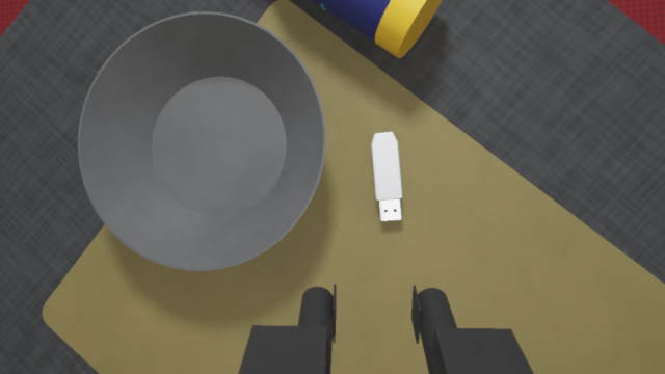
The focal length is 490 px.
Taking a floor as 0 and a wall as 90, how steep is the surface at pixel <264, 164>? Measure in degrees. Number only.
0
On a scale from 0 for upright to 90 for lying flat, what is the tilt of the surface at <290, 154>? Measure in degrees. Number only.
44
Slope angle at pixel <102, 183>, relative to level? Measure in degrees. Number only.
49
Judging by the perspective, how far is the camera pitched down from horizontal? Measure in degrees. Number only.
82
